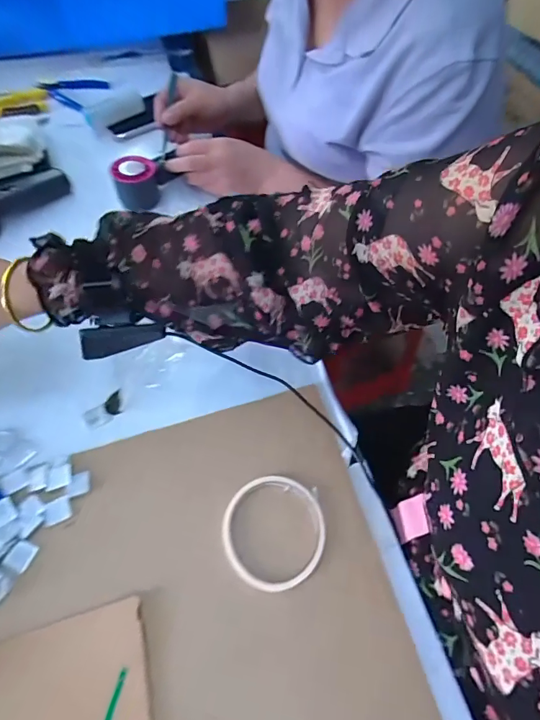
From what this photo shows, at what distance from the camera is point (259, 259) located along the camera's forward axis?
12.65 inches

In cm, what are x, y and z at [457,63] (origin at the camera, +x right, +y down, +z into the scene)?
(17.4, -27.4, 35.4)

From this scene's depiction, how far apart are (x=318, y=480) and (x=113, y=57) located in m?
0.871

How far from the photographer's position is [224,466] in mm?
448

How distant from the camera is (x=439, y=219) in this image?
9.01 inches

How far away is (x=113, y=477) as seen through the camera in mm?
426

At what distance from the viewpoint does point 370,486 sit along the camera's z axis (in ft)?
1.347

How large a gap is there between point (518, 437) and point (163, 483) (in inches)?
13.16

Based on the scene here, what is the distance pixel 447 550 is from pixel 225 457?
25.1 centimetres

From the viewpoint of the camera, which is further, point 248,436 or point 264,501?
point 248,436

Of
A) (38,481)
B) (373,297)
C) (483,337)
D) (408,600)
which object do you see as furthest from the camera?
(38,481)

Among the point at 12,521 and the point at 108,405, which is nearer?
the point at 12,521

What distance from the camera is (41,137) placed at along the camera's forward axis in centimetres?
62.6

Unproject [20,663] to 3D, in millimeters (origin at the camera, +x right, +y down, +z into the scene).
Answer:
(-186, 226, 360)

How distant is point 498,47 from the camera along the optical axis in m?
0.366

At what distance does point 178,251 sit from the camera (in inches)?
13.21

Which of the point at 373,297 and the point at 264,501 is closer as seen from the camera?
the point at 373,297

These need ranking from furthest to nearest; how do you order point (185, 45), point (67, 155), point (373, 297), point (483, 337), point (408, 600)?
point (185, 45) > point (67, 155) > point (408, 600) > point (373, 297) > point (483, 337)

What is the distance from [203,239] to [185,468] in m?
0.233

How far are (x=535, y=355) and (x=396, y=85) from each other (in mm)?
335

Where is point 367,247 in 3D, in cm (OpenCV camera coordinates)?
(6.4, -7.3, 26.5)

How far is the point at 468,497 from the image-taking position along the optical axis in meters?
0.230

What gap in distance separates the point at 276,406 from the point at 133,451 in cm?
14.6
